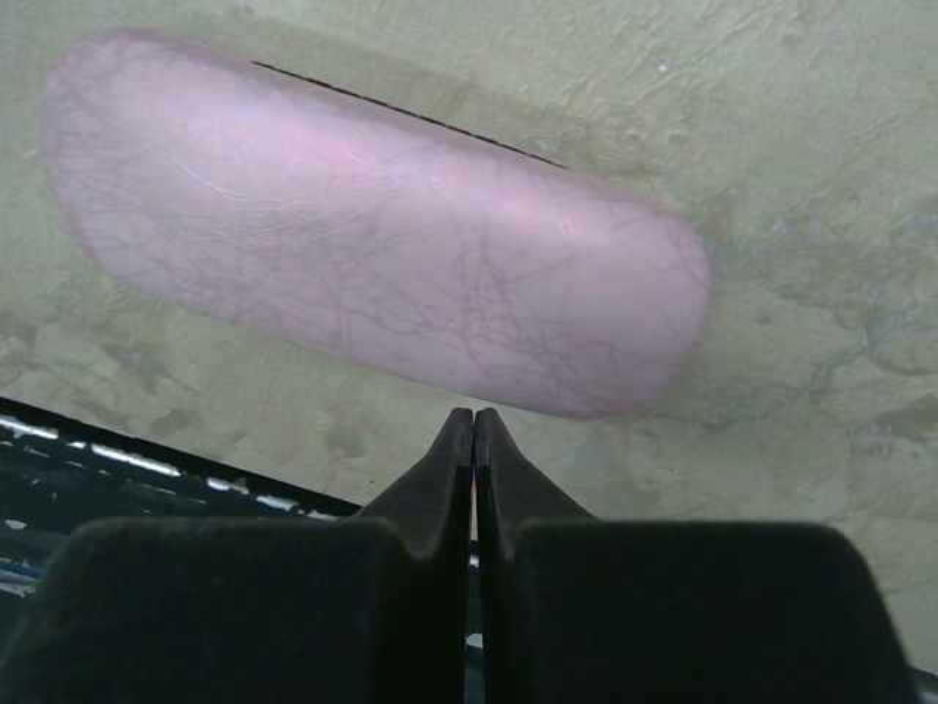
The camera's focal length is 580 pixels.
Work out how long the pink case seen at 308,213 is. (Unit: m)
~0.152 meters.

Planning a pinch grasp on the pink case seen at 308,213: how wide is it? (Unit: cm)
~5.7 centimeters.

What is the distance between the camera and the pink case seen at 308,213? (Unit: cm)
~12.1 centimeters.

